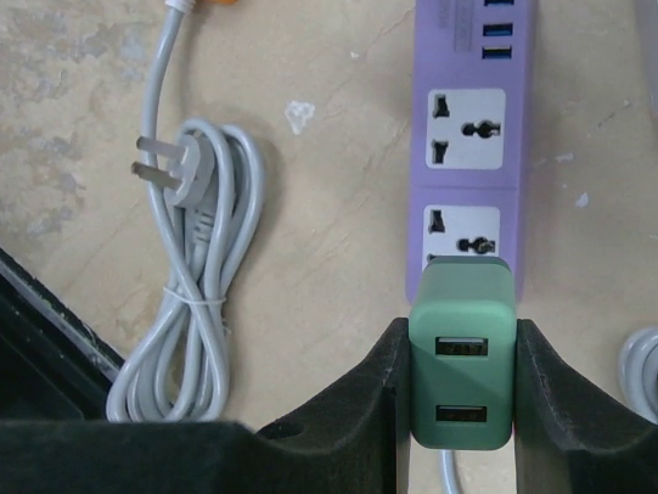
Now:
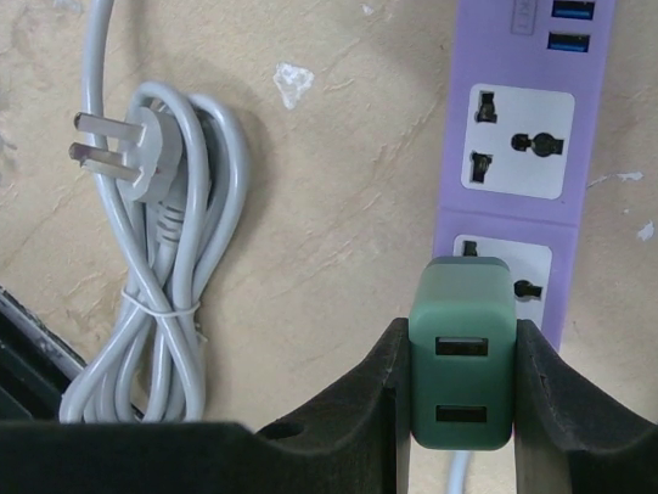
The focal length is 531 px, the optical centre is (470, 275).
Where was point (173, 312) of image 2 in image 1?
[204, 301]
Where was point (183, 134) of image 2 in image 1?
[215, 153]
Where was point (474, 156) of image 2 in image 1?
[435, 143]
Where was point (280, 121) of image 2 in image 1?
[290, 144]
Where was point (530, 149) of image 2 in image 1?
[476, 133]
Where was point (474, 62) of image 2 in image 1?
[430, 75]
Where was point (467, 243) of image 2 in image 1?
[434, 213]
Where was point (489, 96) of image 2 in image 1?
[442, 98]
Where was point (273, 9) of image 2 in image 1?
[283, 62]
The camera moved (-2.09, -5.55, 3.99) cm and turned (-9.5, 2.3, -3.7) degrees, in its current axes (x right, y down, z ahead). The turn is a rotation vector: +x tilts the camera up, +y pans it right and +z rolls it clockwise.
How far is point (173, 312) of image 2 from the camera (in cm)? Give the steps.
Same point in image 1: (204, 301)
Lens distortion: small
Corrected for the turn = (204, 301) rotated by (9.5, -2.3, 3.7) degrees = (176, 194)
Shift in y = 194 - 312 = -118 px
Pixels from centre = 194 - 275 = -81 px
Depth = (focal length × move down - pixels from centre × move ahead) / shift = (531 × (-5.55) - (-81) × 3.99) / (-118) = (-2947.05 - (-323.19)) / (-118) = -2623.86 / (-118) = 22.2 cm
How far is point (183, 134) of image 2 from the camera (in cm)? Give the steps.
Same point in image 1: (215, 153)
Lens distortion: small
Corrected for the turn = (215, 153) rotated by (9.5, -2.3, 3.7) degrees = (185, 33)
Shift in y = 33 - 134 = -101 px
Pixels from centre = 33 - 275 = -242 px
Depth = (focal length × move down - pixels from centre × move ahead) / shift = (531 × (-5.55) - (-242) × 3.99) / (-101) = (-2947.05 - (-965.58)) / (-101) = -1981.47 / (-101) = 19.6 cm
